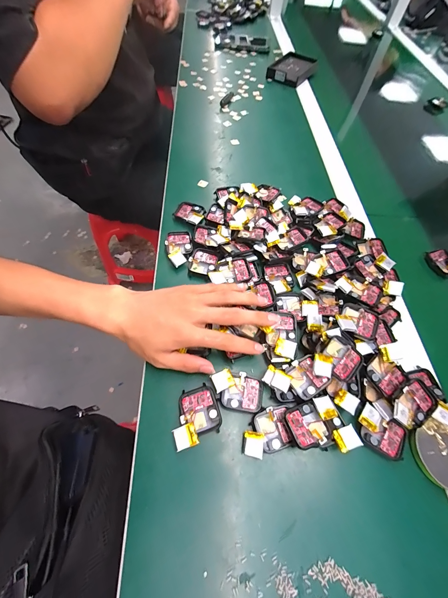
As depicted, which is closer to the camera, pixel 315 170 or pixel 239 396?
pixel 239 396

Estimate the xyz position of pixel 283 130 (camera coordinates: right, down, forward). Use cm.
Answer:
(12.8, -36.4, 55.3)

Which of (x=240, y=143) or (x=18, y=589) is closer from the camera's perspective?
(x=18, y=589)

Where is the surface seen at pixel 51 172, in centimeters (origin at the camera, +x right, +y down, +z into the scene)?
(-40.2, -29.3, 59.6)

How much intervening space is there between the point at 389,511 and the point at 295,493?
0.088 meters

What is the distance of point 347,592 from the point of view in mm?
208

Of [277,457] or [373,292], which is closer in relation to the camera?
[277,457]

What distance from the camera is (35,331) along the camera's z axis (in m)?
1.030

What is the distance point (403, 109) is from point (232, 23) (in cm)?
178.4

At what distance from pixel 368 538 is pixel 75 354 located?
1.064m

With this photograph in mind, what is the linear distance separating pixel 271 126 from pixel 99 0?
342mm

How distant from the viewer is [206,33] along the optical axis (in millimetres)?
789

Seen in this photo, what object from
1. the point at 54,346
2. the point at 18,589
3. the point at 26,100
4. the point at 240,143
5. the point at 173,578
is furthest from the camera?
the point at 54,346

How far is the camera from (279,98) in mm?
622

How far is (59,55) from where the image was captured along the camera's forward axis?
329 mm

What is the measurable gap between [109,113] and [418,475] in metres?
0.791

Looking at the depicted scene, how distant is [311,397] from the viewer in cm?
26.2

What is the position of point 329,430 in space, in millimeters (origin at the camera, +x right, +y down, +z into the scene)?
(103, 128, 249)

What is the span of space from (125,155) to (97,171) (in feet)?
0.246

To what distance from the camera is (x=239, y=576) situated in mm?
209

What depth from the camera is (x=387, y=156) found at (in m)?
2.044

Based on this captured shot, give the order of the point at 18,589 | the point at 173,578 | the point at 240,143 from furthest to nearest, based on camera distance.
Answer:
the point at 240,143 → the point at 18,589 → the point at 173,578

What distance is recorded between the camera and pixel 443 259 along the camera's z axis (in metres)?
0.393
